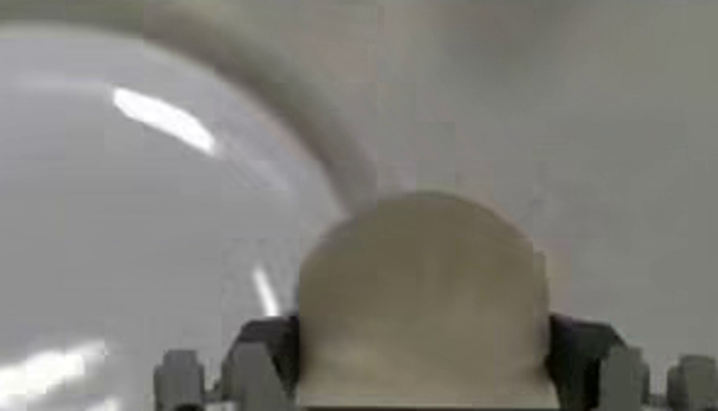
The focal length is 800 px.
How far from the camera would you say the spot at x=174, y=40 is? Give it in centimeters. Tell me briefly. The depth of the spot at x=174, y=40 is 39.0cm.
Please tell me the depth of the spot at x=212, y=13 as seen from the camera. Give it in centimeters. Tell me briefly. The spot at x=212, y=13 lies at roughly 39.4cm from the camera.
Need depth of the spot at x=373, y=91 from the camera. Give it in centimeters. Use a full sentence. Judging by eye, the spot at x=373, y=91 is 41.0cm from the camera.
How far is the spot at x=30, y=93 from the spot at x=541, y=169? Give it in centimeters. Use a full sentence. The spot at x=30, y=93 and the spot at x=541, y=169 sit about 25.9cm from each other.
